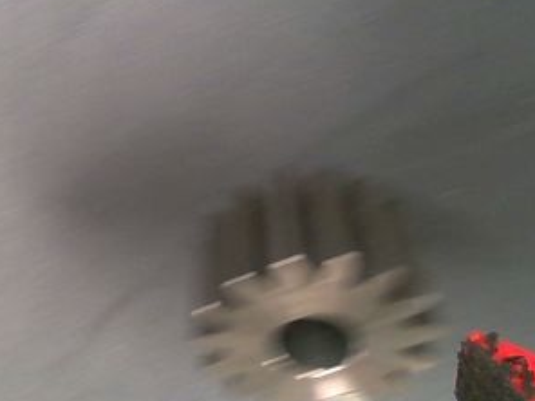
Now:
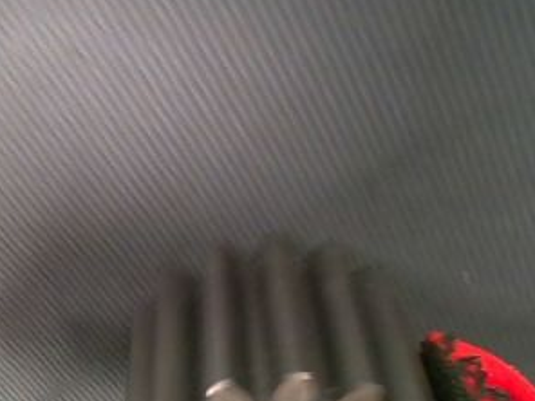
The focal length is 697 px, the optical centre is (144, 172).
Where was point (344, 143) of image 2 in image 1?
[340, 86]
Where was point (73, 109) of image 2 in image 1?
[141, 62]
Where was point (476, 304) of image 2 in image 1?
[451, 216]
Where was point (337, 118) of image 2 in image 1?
[334, 67]
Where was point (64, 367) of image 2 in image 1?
[130, 266]
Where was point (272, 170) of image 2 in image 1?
[287, 107]
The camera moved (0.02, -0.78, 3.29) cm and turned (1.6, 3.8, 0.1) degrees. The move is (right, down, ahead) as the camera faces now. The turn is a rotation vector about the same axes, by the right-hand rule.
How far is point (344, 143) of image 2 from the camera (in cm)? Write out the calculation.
In image 1: (340, 86)
Lens distortion: small
Corrected for the turn = (340, 86) rotated by (-1.6, -3.8, -0.1) degrees = (290, 107)
Shift in x = 290 - 344 = -54 px
Pixels from centre = 290 - 144 = 146 px
Depth = (focal length * move right - pixels from centre * move ahead) / shift = (697 * 0.02 - 146 * 3.29) / (-54) = (13.94 - 480.34) / (-54) = -466.4 / (-54) = 8.6 cm
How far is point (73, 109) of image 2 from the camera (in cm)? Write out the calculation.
In image 1: (141, 62)
Lens distortion: small
Corrected for the turn = (141, 62) rotated by (-1.6, -3.8, -0.1) degrees = (95, 82)
Shift in y = 82 - 109 = -27 px
Pixels from centre = 82 - 172 = -90 px
Depth = (focal length * move down - pixels from centre * move ahead) / shift = (697 * (-0.78) - (-90) * 3.29) / (-27) = (-543.66 - (-296.1)) / (-27) = -247.56 / (-27) = 9.2 cm
